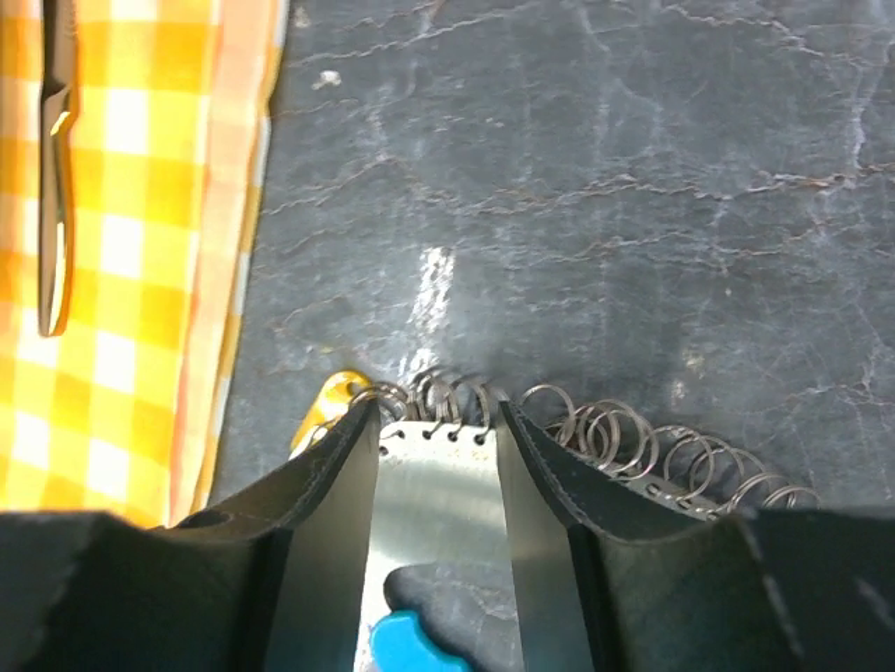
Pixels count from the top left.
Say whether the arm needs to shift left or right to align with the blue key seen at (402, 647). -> left
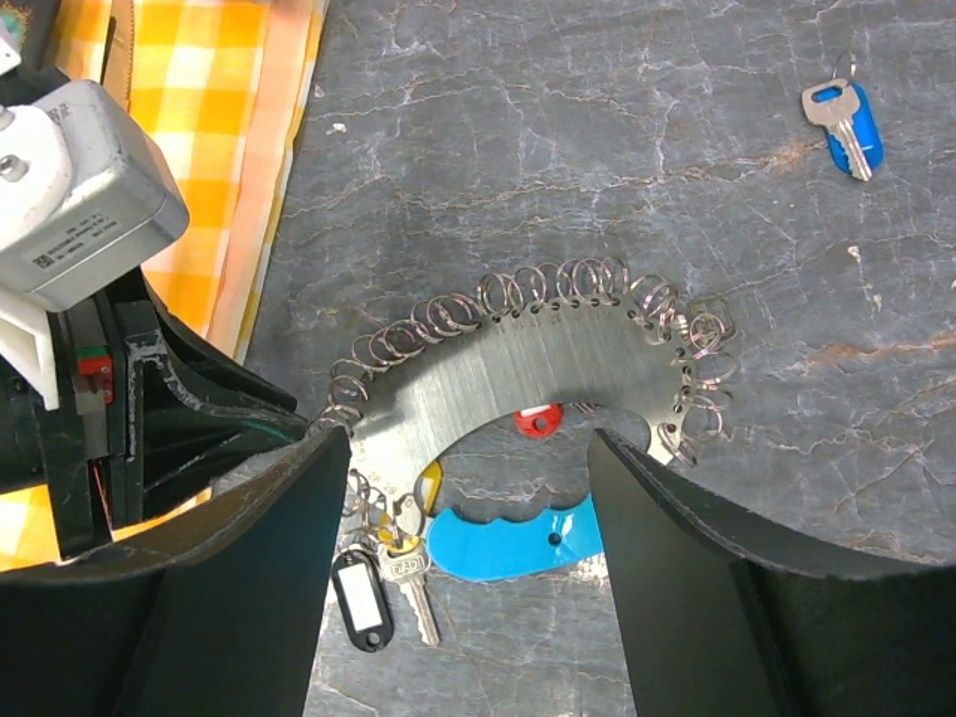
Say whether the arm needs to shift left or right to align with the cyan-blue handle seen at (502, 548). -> right
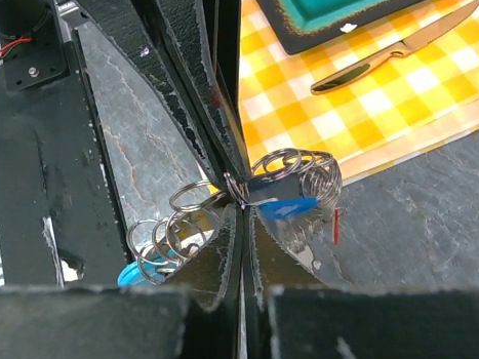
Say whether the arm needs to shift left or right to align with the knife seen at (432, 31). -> right
